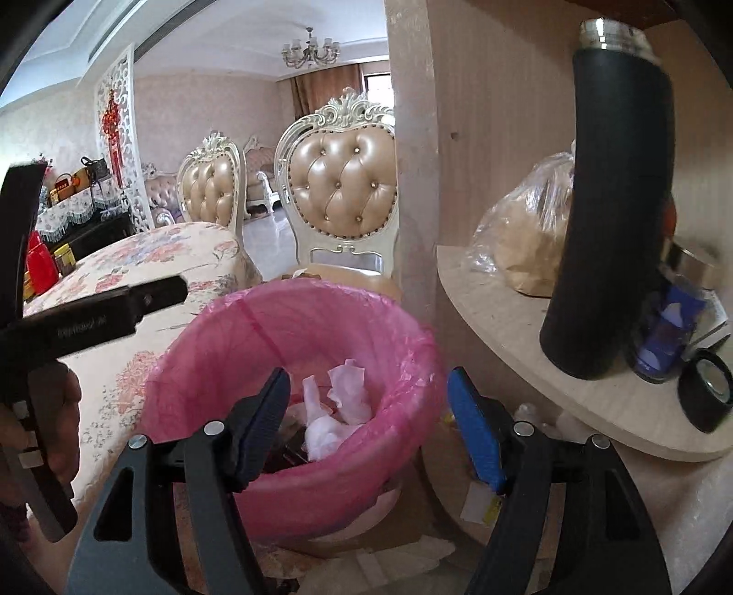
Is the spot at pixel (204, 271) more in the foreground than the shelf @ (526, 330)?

No

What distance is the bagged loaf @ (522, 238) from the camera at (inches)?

Around 8.3 in

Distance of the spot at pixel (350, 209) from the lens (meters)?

Around 0.886 m

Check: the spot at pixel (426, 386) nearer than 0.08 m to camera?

No

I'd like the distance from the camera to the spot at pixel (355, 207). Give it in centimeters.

Around 87.8 cm

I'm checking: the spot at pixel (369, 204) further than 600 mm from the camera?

Yes

